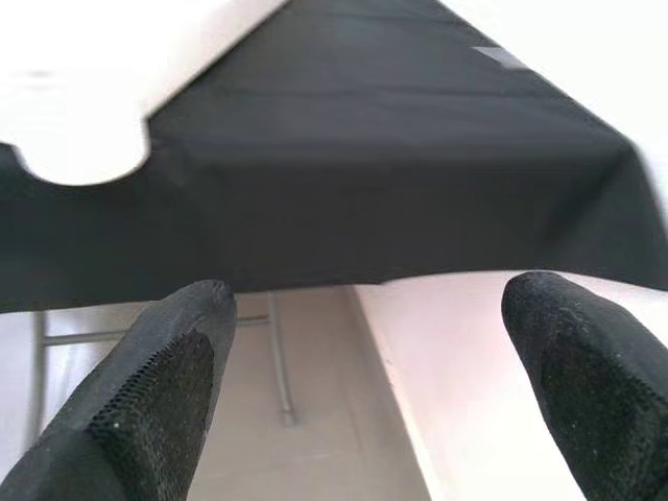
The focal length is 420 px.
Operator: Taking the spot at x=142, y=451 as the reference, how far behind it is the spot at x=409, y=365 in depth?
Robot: 70.9 centimetres
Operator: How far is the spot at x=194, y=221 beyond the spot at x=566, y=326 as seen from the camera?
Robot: 20.1 centimetres
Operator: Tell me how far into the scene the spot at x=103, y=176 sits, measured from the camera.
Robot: 21.0 centimetres
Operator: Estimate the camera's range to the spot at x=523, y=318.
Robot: 8.7 centimetres
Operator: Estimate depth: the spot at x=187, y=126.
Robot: 25.0 centimetres
